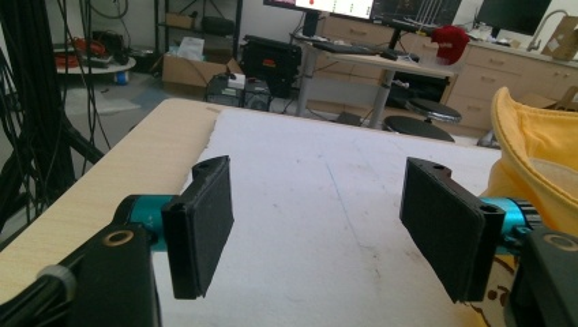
Q1. What's the range from the camera to the spot at [17, 170]?
A1. ~0.86 meters.

Q2. Answer this for the image: the spot at [199, 44] closer to the camera than the spot at [569, 145]? (Y/N)
A2. N.

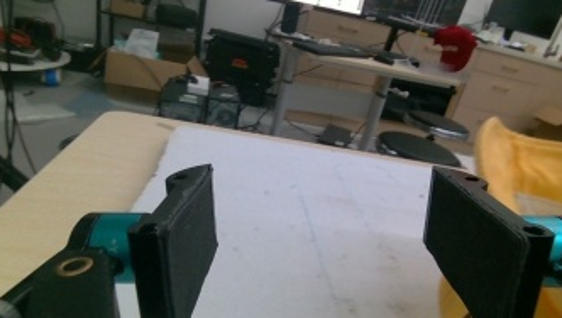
Q3. What's the range from the camera to the spot at [461, 203]?
A3. ~0.09 meters.

Q4. Answer this for the image: the spot at [161, 274] closer to the camera than the spot at [56, 2]? (Y/N)
A4. Y.

